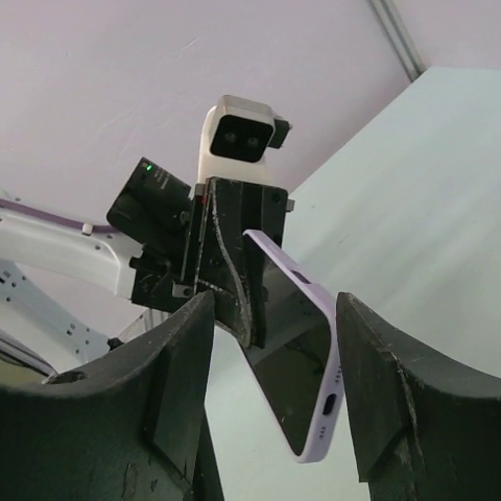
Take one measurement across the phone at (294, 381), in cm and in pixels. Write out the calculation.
True size ≈ 10.7 cm
Opposite edges: (283, 252), (302, 463)
Size in pixels = √((302 − 283)² + (463 − 252)²) = 212 px
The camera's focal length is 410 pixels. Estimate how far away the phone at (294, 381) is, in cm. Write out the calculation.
Distance = focal length × true size ÷ size in pixels = 410 × 10.7 ÷ 212 = 20.7 cm
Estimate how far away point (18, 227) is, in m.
0.387
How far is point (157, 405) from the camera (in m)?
0.078
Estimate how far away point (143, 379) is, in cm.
7.4
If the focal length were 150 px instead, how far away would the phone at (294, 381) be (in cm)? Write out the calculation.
Distance = focal length × true size ÷ size in pixels = 150 × 10.7 ÷ 212 = 7.6 cm
